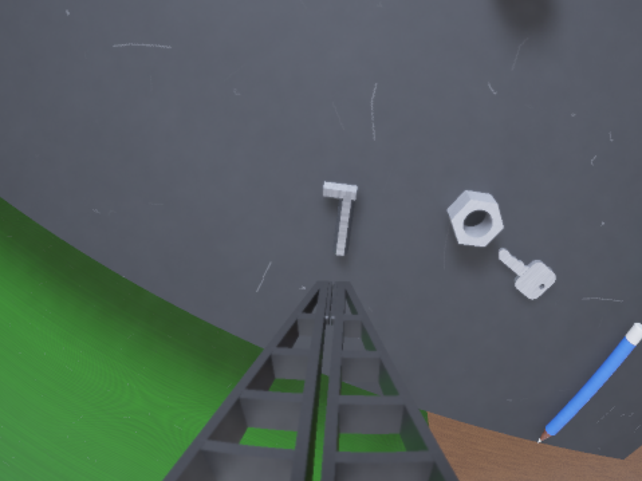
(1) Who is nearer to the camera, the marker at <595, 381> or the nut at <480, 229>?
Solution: The nut
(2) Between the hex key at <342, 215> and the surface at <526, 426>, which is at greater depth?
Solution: The surface at <526, 426>
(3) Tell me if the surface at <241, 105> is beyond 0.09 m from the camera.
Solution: Yes
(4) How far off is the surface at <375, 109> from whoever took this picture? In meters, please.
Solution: 0.195 m
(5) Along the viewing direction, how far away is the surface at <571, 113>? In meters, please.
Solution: 0.182 m
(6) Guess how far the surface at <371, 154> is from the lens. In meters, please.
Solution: 0.206 m
